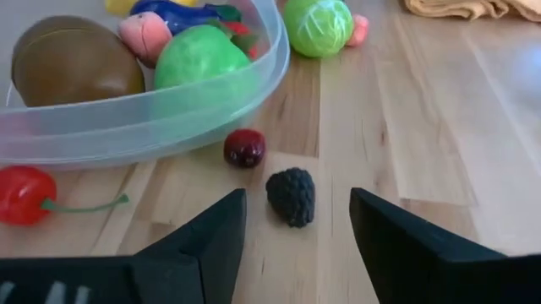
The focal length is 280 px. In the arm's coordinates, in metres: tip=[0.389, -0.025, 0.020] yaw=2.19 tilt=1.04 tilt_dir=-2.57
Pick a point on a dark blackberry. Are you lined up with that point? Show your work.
Dark blackberry: at (291, 196)
Spot straight below the gripper: (294, 220)
Offset right in the image ≈ -0.002 m
Offset up in the image ≈ 0.009 m
Image right, in the arm's axes = (cos(yaw), sin(yaw)) = (cos(2.19), sin(2.19)) = (-0.580, 0.814)
Image up, in the arm's axes = (-sin(yaw), cos(yaw)) = (-0.814, -0.580)
Move = offset right · image right + offset up · image up = -0.002 · (-0.580, 0.814) + 0.009 · (-0.814, -0.580) = (-0.006, -0.007) m
Goal = tip + move = (0.389, -0.025) + (-0.006, -0.007) = (0.383, -0.032) m
Distance to move = √((-0.006)² + (-0.007)²) = 0.009 m
Lined up (within 0.02 m)? 0.009 < 0.02, so yes
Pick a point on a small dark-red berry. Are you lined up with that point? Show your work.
Small dark-red berry: at (245, 148)
Spot straight below the gripper: (294, 220)
Offset right in the image ≈ -0.025 m
Offset up in the image ≈ 0.035 m
Image right, in the arm's axes = (cos(yaw), sin(yaw)) = (cos(2.19), sin(2.19)) = (-0.580, 0.814)
Image up, in the arm's axes = (-sin(yaw), cos(yaw)) = (-0.814, -0.580)
Move = offset right · image right + offset up · image up = -0.025 · (-0.580, 0.814) + 0.035 · (-0.814, -0.580) = (-0.014, -0.041) m
Goal = tip + move = (0.389, -0.025) + (-0.014, -0.041) = (0.375, -0.066) m
Distance to move = √((-0.014)² + (-0.041)²) = 0.043 m
Lined up (within 0.02 m)? 0.043 ≥ 0.02, so no
